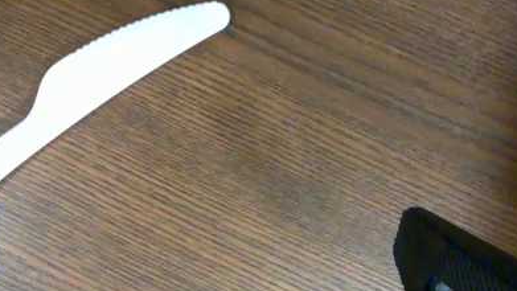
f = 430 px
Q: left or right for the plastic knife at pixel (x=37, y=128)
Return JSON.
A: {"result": "left"}
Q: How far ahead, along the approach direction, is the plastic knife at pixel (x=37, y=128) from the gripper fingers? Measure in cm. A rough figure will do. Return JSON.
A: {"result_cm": 6}
